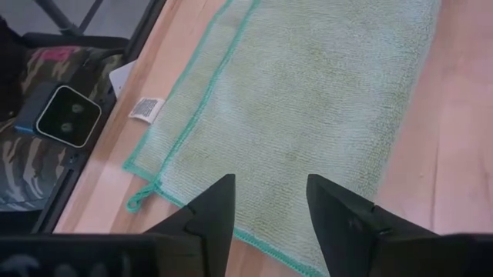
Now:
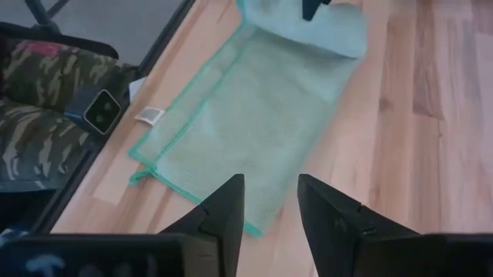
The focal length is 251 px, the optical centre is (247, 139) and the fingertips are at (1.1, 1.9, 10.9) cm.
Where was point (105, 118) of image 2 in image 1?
[79, 125]
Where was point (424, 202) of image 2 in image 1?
out of view
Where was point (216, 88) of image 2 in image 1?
[231, 51]
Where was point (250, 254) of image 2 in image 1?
out of view
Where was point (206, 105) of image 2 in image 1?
[220, 79]
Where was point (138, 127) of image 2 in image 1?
[130, 128]
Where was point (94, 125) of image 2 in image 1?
[57, 137]
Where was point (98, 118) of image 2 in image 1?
[66, 126]
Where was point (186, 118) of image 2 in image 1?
[194, 104]
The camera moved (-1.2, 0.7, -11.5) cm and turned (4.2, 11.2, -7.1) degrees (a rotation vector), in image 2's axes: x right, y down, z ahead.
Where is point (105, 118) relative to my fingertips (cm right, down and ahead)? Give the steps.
Match in image 1: (79, 125)
Lens distortion: small
With the camera's turn undone = (79, 125) rotated by (-4.2, -11.2, 7.1) degrees = (0, 115)
Shift in x = 0 - 105 = -105 px
Pixels from centre = 0 - 247 = -247 px
Depth = (focal length * move right - pixels from centre * move ahead) / shift = (251 * (-1.2) - (-247) * (-11.5)) / (-105) = (-301.2 - 2840.5) / (-105) = -3141.7 / (-105) = 29.9 cm
Right of the camera = (x - centre x) * depth / focal length = (105 - 247) * 29.9 / 251 = -16.9 cm
Down from the camera = (y - centre y) * depth / focal length = (118 - 139) * 29.9 / 251 = -2.5 cm
From the fingertips = (right, down, depth) - fingertips = (-16.9, -2.5, 29.9) - (1.1, 1.9, 10.9) = (-18.0, -4.4, 19.0) cm
Is that point where the fingertips would close? no
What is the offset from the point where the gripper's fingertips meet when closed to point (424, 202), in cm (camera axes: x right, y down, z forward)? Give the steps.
Match in image 1: out of view, so can't triangulate
Estimated depth ≈ 27.6 cm
Right of the camera ≈ 19.7 cm
Down from the camera ≈ 7.0 cm
From the fingertips = (right, down, depth) - fingertips = (19.7, 7.0, 27.6) - (1.1, 1.9, 10.9) = (18.6, 5.1, 16.7) cm
Is that point where the fingertips would close? no
